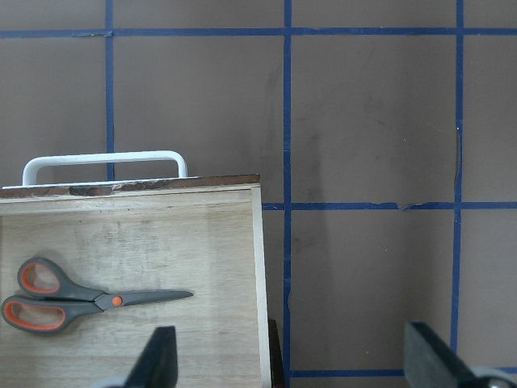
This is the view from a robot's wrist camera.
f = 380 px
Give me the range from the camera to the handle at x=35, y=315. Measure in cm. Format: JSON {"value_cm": 39.9}
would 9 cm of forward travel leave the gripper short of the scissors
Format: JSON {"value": true}
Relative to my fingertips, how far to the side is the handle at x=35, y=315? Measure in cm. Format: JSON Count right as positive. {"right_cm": -25.5}
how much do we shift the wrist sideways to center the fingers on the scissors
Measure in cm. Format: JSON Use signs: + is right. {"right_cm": -22.5}
